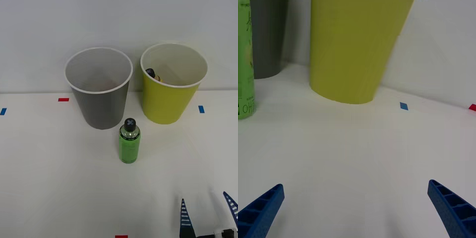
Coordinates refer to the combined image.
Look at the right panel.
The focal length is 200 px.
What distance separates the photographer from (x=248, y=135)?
261 mm

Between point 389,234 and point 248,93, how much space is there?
0.255 metres

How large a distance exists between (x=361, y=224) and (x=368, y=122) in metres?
0.210

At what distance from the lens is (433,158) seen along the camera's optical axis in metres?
0.321

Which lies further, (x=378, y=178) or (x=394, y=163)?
(x=394, y=163)

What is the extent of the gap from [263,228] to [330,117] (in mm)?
259

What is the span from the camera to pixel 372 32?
1.121 feet

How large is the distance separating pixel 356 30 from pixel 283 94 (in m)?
0.182

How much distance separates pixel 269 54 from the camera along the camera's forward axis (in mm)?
410

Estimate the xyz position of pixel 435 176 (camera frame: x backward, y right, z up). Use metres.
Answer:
(-0.283, 0.118, -0.086)

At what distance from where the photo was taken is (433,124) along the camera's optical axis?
43.5 centimetres

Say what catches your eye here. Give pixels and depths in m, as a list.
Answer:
- green-labelled plastic bottle (245, 52): 0.247 m
- light green bin (357, 34): 0.340 m
- gray bin (265, 22): 0.366 m

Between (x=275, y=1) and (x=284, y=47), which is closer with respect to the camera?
(x=275, y=1)

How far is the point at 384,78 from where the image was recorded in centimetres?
56.0

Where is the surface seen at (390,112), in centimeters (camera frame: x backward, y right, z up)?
(-43.4, 7.4, 1.3)

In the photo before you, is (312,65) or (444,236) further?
(312,65)

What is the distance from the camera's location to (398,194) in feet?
0.776

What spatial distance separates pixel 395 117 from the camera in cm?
42.0
